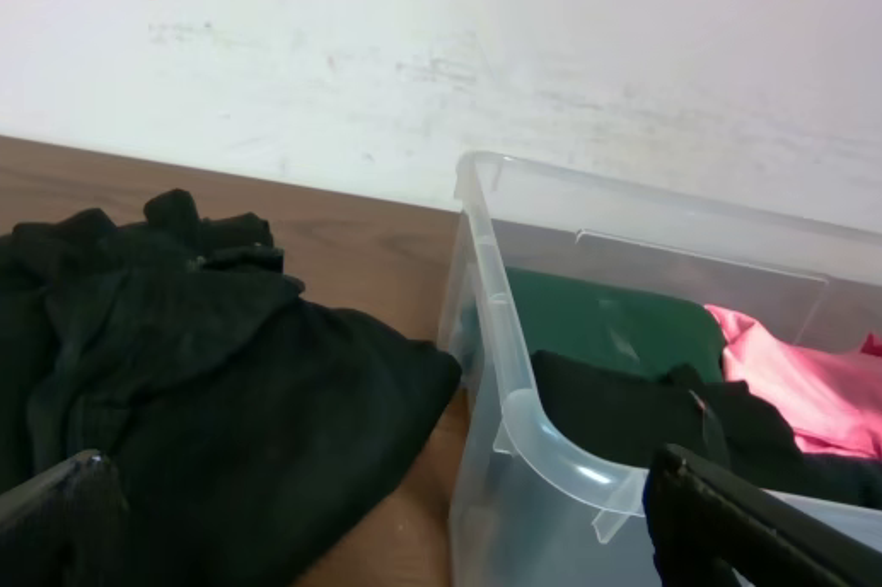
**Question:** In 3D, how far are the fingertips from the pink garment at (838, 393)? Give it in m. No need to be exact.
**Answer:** 0.39 m

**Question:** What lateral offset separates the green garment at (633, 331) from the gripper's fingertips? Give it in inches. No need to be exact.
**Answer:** right: 6 in

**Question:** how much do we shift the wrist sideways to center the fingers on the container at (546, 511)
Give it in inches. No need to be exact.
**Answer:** right: 2 in

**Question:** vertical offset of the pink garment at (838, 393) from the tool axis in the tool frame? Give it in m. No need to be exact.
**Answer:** down: 0.14 m

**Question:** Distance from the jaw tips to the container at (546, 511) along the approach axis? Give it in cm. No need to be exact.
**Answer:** 5 cm

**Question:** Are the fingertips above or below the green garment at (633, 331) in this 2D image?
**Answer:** below

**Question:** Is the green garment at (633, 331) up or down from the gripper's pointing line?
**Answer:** down

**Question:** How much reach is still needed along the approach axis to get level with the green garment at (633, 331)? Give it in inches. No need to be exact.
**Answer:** 9 in

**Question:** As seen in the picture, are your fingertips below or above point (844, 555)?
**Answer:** above

